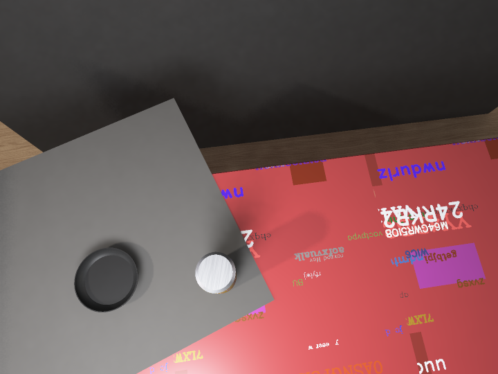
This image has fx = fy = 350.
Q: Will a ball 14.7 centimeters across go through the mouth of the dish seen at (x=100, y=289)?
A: No.
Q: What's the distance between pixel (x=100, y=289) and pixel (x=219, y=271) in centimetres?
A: 23.8 centimeters.
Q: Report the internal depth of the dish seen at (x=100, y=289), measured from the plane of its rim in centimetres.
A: 1.5 centimeters.
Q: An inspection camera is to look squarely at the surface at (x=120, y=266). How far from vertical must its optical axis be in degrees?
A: 0 degrees.
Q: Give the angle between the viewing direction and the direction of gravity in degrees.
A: 17 degrees.
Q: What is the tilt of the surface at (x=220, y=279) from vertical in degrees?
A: 90 degrees.
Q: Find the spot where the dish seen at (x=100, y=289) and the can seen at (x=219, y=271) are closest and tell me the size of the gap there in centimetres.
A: 10.4 centimeters.
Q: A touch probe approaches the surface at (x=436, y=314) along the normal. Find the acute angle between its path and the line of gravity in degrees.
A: 0 degrees.
